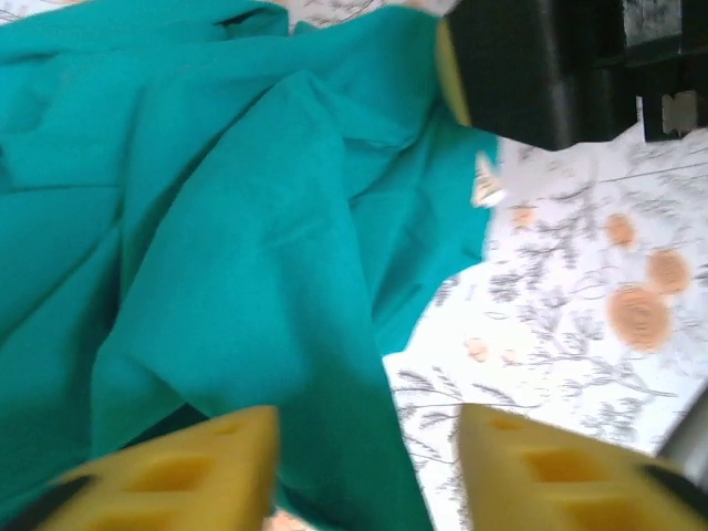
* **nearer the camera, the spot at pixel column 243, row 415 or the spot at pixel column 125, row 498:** The spot at pixel column 125, row 498.
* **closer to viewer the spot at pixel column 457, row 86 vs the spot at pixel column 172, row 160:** The spot at pixel column 457, row 86.
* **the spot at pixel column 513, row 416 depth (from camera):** 8.3 cm.
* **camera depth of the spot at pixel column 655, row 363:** 24.7 cm.
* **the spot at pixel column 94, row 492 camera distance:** 6.1 cm.
